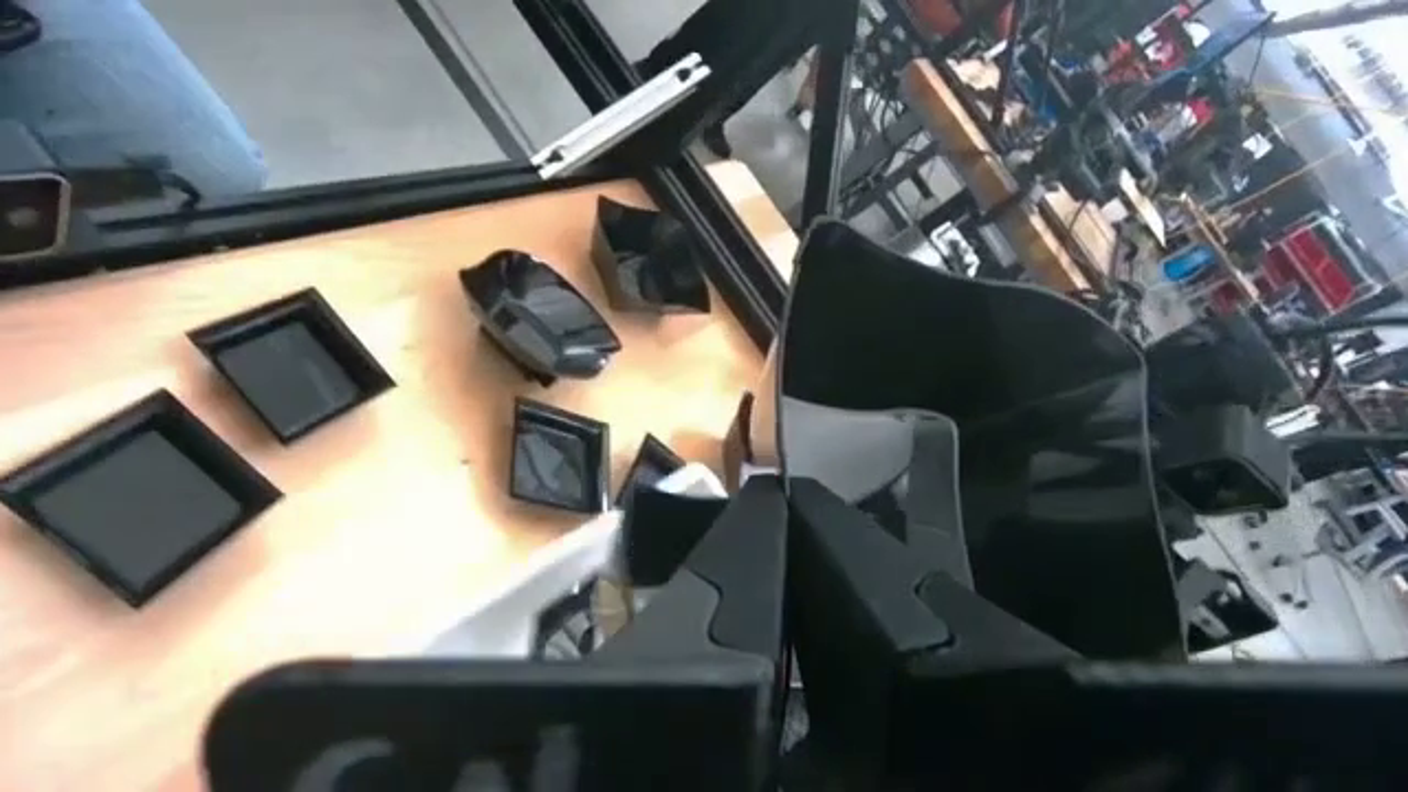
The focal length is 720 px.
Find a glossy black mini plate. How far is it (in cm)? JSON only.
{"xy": [559, 471], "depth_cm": 39.9}
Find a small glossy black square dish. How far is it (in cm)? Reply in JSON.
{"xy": [139, 493], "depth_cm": 26.3}
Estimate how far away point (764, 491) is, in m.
0.095
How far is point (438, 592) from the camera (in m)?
0.328
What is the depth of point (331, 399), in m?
0.328
